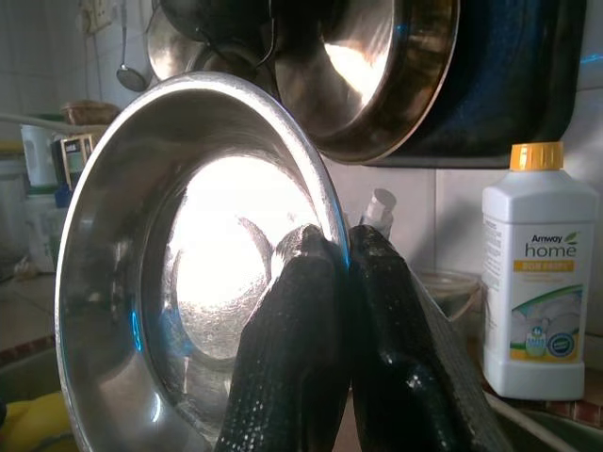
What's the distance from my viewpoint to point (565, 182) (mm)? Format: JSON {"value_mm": 311}
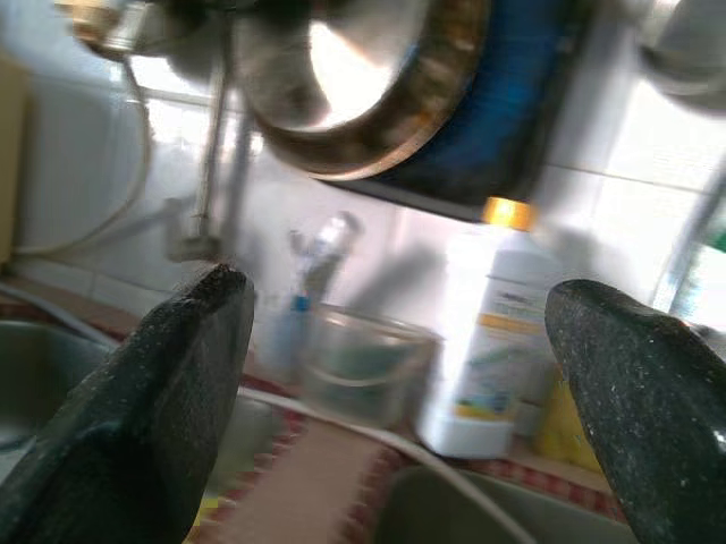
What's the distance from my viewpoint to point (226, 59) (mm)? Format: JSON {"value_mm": 500}
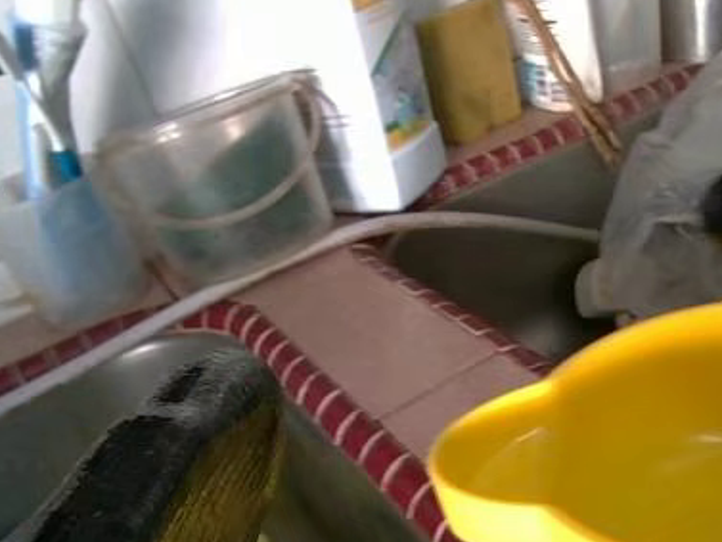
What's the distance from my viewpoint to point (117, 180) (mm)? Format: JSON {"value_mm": 428}
